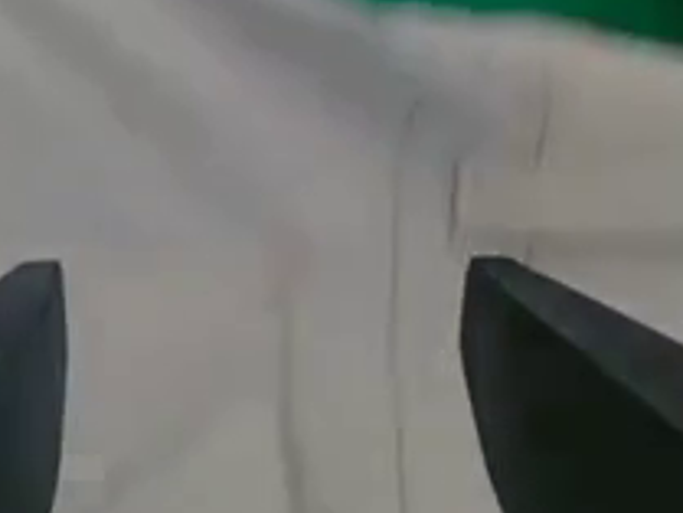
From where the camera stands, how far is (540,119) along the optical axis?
267mm

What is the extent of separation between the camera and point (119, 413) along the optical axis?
20.2 cm

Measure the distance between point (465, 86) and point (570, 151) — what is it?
0.03 meters

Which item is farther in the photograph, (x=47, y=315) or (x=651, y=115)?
(x=651, y=115)

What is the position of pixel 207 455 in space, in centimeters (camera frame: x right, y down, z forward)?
(-2.7, 3.8, 20.8)

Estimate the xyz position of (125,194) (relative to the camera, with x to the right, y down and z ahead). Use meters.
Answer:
(-0.045, -0.013, 0.215)

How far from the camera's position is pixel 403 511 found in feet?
0.73

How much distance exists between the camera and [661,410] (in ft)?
0.26

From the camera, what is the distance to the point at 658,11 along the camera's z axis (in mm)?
313

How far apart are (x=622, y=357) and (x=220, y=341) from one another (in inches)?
5.38

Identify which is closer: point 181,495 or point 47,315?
point 47,315

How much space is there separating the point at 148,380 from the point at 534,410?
12.4 centimetres

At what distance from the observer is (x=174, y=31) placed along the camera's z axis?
228mm

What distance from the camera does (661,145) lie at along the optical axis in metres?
0.28

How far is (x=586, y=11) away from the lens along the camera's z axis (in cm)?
30.0

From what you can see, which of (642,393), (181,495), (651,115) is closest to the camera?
(642,393)

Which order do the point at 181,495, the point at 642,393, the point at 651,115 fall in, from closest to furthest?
the point at 642,393 < the point at 181,495 < the point at 651,115

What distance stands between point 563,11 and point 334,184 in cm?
9.8

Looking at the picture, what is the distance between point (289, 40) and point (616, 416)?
0.563ft

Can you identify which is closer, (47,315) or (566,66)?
(47,315)

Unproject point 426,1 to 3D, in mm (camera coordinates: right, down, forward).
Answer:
(21, -65, 274)

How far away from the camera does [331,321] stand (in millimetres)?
229

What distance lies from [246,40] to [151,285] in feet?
0.20
